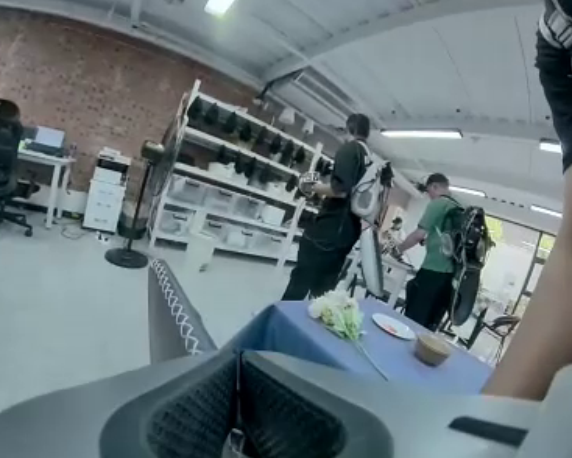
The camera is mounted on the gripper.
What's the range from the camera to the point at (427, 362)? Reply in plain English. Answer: The range from the camera to the point at (427, 362) is 0.61 meters.
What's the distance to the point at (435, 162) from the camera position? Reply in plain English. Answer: From the viewpoint of this photo, the point at (435, 162) is 5.04 meters away.
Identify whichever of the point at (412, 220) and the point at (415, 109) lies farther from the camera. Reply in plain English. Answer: Ranking the point at (412, 220) and the point at (415, 109) by depth, the farther comes out as the point at (412, 220).
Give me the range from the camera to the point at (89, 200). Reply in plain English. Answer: The estimated depth of the point at (89, 200) from the camera is 2.09 meters.
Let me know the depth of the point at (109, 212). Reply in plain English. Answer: The point at (109, 212) appears at a camera distance of 2.27 meters.
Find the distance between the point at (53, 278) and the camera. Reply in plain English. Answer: The camera depth at the point at (53, 278) is 1.16 meters.
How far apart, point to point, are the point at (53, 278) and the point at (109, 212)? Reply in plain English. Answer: distance from the point at (53, 278) to the point at (109, 212) is roughly 1.30 meters
